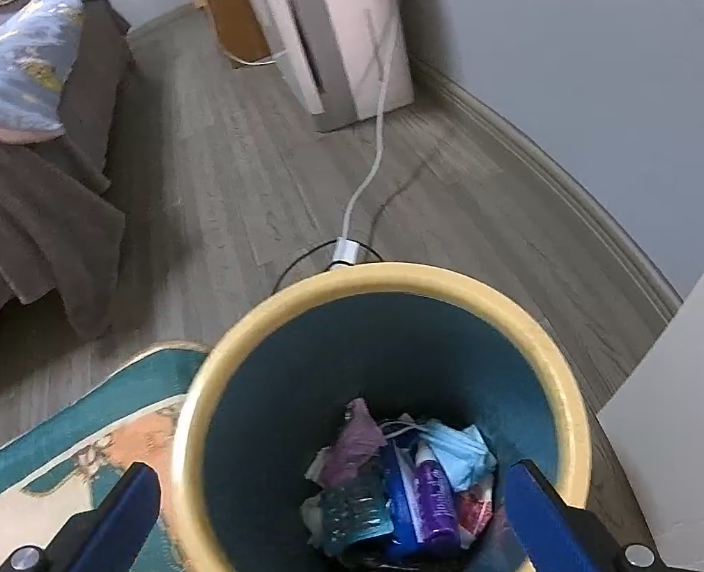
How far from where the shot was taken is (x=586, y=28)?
403mm

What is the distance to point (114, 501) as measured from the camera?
0.259 ft

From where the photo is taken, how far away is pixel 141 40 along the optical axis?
2234 mm

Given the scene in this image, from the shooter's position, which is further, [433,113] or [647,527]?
[433,113]

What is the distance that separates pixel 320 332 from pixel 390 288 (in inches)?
2.56

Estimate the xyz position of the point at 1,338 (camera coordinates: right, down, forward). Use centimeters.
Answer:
(-86.2, 9.3, 79.5)

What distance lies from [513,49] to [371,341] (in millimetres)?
539

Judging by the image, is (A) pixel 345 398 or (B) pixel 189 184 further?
(B) pixel 189 184

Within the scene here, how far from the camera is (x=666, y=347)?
0.288 m

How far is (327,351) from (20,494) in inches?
13.16

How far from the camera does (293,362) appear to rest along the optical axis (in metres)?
0.332

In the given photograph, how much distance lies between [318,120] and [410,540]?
83.7 cm

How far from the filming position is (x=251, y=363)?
0.301 m

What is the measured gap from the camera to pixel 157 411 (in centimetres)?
30.6

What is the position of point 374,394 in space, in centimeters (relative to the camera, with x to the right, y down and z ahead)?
(2.3, 10.8, 41.9)

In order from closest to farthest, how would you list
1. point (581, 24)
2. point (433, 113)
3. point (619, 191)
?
1. point (581, 24)
2. point (619, 191)
3. point (433, 113)

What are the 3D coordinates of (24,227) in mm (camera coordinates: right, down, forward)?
(-530, -120, 550)

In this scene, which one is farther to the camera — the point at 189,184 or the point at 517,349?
the point at 189,184

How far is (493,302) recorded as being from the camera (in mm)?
276

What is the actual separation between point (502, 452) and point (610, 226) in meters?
0.386

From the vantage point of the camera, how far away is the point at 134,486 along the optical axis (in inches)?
3.42

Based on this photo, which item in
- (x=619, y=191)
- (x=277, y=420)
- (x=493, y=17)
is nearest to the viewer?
(x=277, y=420)

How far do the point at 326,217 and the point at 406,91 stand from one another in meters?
0.393
